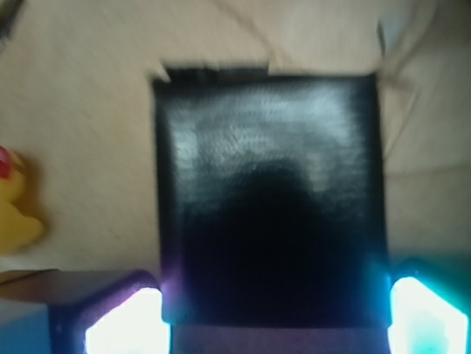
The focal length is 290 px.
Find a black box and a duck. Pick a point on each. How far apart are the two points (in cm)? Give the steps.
Black box: pixel (268, 199), depth: about 7.6 cm
Duck: pixel (12, 227), depth: about 7.5 cm
Offset in the image plane: about 7.3 cm
Depth offset = 7.6 - 7.5 = 0.1 cm
Distance = sqrt(offset in the image plane^2 + depth offset^2) = sqrt(7.3^2 + 0.1^2) = 7.3 cm
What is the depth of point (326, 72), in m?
0.073
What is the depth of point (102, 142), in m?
0.080
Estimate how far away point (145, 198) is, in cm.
8.1
